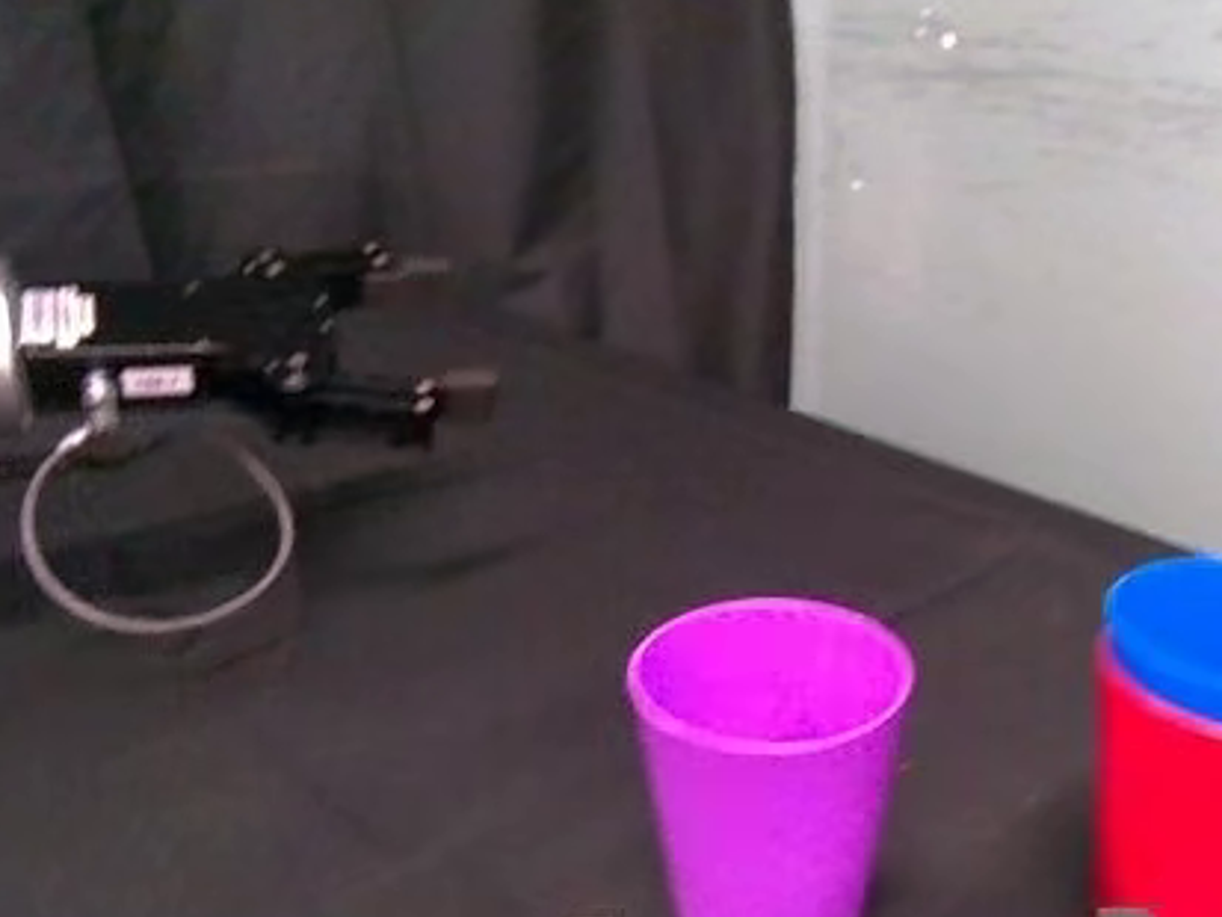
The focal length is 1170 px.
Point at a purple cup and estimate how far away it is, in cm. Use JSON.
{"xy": [770, 782], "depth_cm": 24.1}
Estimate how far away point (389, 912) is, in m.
0.307
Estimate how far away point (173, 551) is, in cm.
49.1
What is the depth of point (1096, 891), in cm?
31.8
